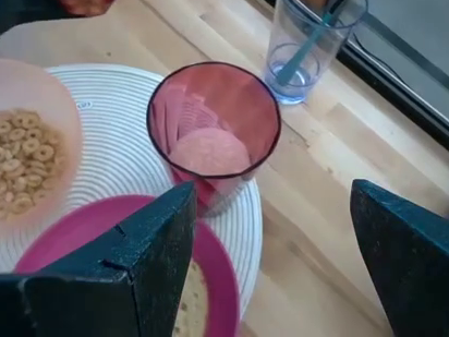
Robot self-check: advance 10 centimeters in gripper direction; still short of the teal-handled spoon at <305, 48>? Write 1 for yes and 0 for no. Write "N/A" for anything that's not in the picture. 1
